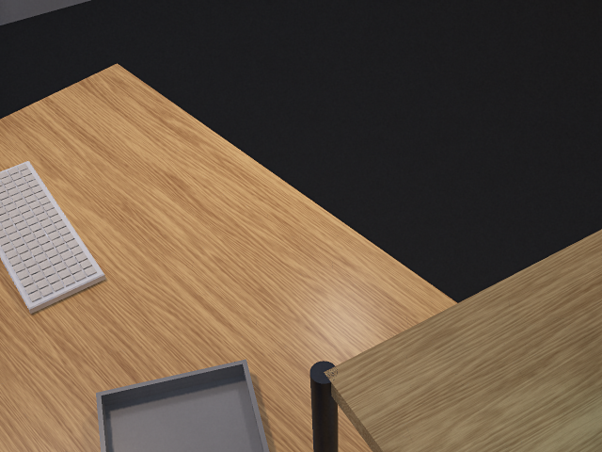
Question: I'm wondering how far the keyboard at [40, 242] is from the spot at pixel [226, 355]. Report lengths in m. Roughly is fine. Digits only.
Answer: 0.4

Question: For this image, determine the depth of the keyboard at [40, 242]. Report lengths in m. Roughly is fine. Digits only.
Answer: 1.4

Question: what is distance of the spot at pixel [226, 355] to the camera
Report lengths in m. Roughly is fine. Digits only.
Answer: 1.2

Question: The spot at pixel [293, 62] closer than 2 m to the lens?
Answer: no

